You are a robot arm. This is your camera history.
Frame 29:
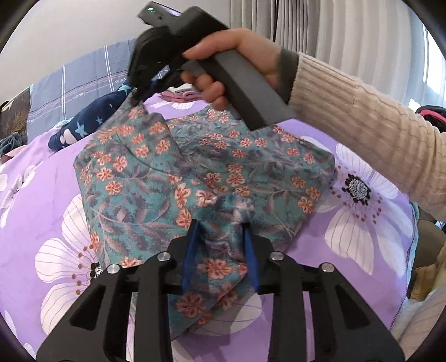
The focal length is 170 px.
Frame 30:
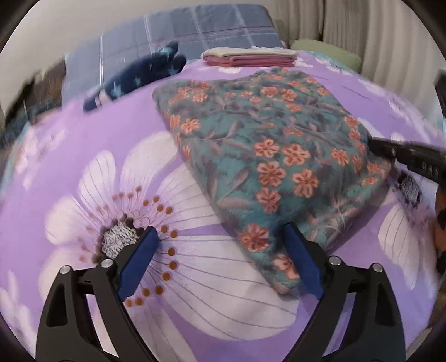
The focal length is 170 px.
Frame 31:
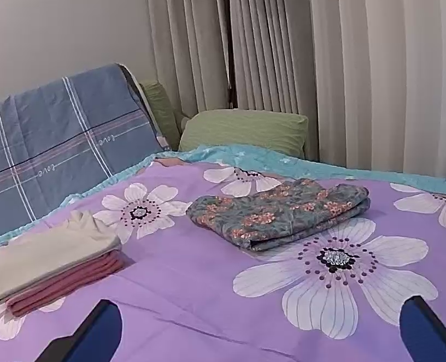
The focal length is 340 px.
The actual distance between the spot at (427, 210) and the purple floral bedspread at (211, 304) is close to 14.5 in.
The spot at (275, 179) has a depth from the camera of 31.8 in.
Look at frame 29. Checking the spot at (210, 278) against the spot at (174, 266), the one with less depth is the spot at (174, 266).
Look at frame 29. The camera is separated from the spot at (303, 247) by 5.4 in.
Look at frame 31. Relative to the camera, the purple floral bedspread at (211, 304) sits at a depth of 14.1 in.
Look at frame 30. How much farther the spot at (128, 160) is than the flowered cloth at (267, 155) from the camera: 1.6 in.
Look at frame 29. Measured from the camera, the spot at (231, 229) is 4.6 in away.
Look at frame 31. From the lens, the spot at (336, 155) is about 45.0 in away.
